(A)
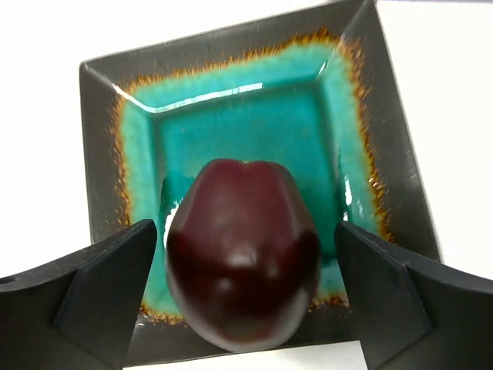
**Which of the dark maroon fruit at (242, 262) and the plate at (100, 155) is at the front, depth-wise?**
dark maroon fruit

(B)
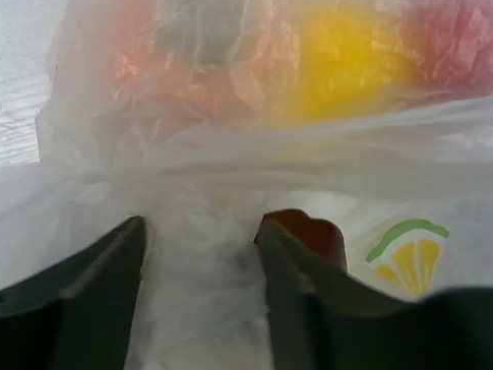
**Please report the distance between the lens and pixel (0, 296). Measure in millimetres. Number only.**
73

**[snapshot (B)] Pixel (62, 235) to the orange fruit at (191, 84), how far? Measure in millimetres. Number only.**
105

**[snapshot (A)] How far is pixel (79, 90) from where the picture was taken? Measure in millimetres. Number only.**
204

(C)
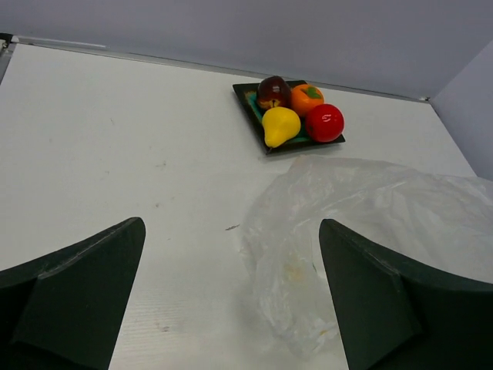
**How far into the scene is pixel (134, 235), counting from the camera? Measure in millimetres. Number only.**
137

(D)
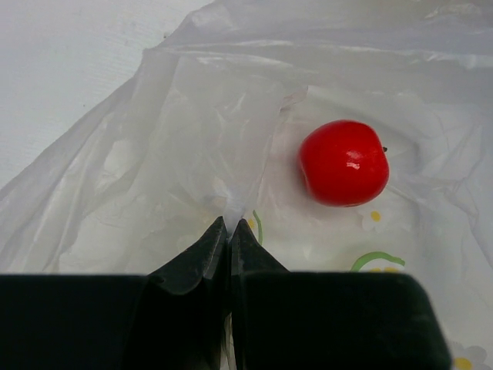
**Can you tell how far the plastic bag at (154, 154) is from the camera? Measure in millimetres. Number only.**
244

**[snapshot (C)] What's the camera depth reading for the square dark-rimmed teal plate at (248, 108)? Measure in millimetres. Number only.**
636

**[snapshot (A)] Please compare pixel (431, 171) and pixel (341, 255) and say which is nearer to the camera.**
pixel (341, 255)

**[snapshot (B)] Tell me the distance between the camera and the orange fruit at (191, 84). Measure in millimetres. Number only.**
217

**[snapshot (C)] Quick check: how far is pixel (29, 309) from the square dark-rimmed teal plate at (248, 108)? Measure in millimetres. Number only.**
604

